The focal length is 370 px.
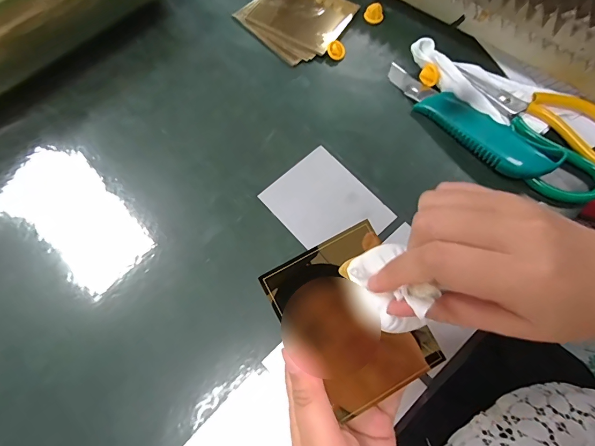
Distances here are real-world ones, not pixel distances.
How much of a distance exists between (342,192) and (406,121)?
0.10 metres

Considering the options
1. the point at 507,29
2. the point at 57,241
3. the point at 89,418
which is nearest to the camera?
the point at 89,418

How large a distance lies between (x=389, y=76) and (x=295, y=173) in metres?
0.15

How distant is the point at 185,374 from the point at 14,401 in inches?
4.93

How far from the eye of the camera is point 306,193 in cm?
33.8

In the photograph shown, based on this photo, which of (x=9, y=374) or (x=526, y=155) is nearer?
(x=9, y=374)

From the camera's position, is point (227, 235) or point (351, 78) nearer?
point (227, 235)

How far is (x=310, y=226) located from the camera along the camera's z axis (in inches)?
12.85

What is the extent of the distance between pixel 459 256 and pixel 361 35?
313 millimetres

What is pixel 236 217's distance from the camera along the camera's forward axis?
32.7 centimetres

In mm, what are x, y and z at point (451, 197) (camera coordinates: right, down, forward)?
(82, -14, 195)

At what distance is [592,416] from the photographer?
12.97 inches

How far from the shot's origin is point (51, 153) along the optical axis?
0.34 m

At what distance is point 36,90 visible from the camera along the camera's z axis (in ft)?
1.23

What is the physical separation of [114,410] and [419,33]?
0.47 metres

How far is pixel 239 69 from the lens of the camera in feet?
1.24

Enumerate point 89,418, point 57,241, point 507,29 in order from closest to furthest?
1. point 89,418
2. point 57,241
3. point 507,29

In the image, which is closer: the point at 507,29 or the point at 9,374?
the point at 9,374

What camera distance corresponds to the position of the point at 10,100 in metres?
0.37

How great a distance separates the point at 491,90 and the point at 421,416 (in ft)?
1.09

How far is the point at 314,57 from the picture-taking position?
0.38 metres

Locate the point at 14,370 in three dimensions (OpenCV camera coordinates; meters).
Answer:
(-0.218, 0.113, 0.280)

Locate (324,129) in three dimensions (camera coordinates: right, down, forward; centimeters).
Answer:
(2.6, -9.0, 35.3)
